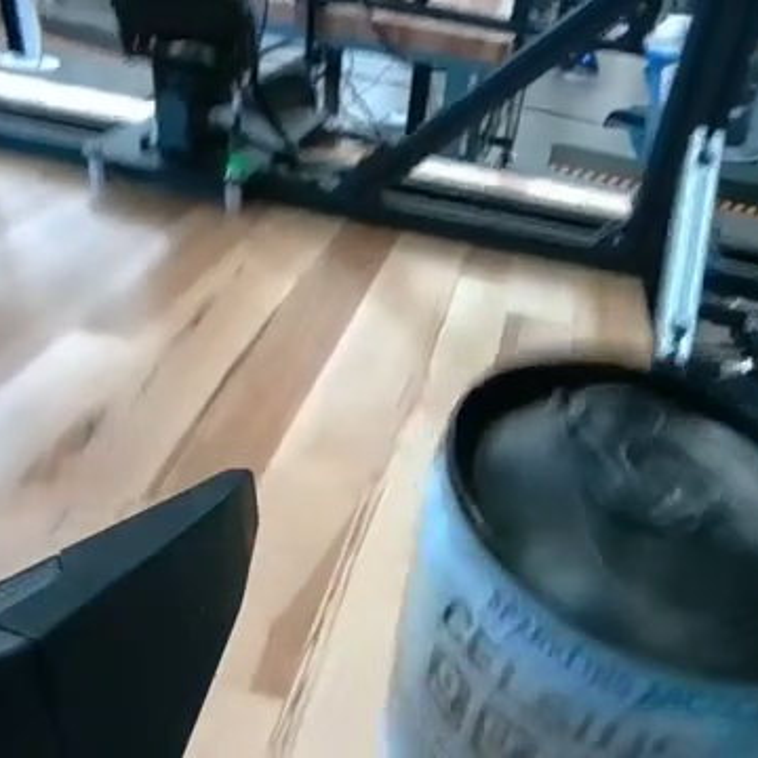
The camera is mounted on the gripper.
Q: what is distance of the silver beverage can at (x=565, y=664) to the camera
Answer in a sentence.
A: Seen from the camera, the silver beverage can at (x=565, y=664) lies at a depth of 6.9 centimetres.
